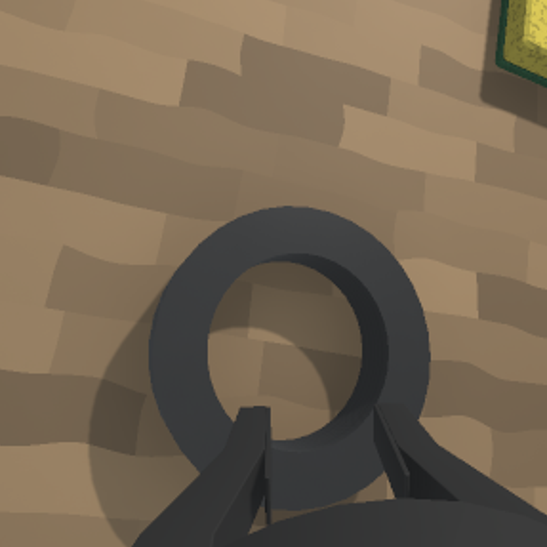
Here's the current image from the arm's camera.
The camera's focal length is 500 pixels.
Compute the norm of the vector from the surface at (279, 107) to the surface at (183, 50).
Answer: 0.052m
Compute the norm of the vector from the surface at (445, 283) to the surface at (439, 20).
Answer: 0.152m
Compute the norm of the vector from the surface at (71, 521) to the surface at (164, 475).
Answer: 0.035m
How far from the camera would you say the surface at (439, 20) is?
Answer: 0.274m
How far back from the lens is the surface at (183, 50)?
Answer: 0.226m
